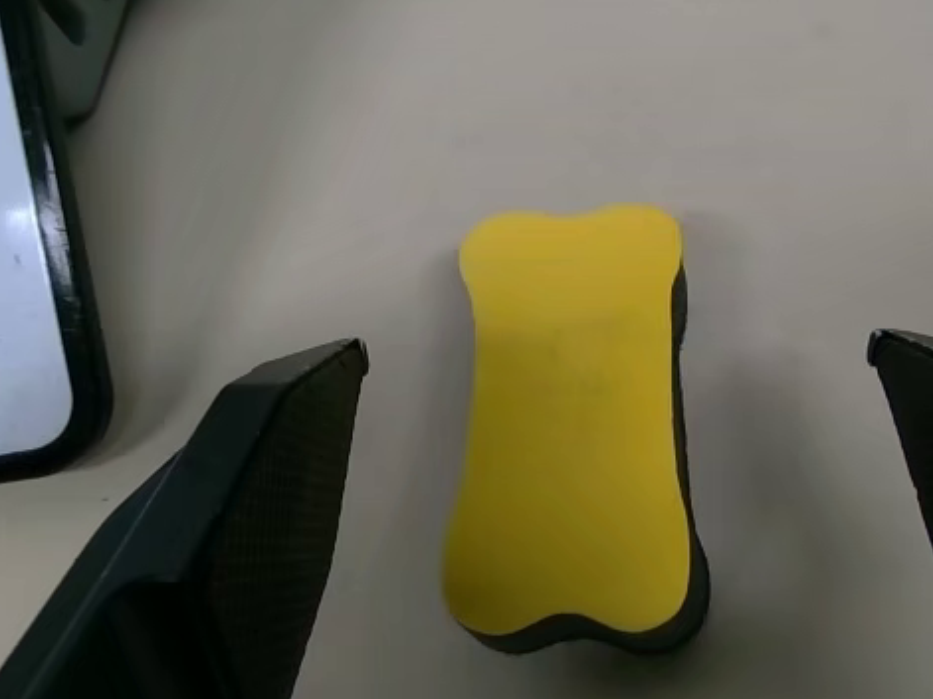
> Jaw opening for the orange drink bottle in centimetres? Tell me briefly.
I don't see an orange drink bottle.
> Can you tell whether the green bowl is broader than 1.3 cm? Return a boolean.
I can't answer that: there isn't a green bowl in the photo.
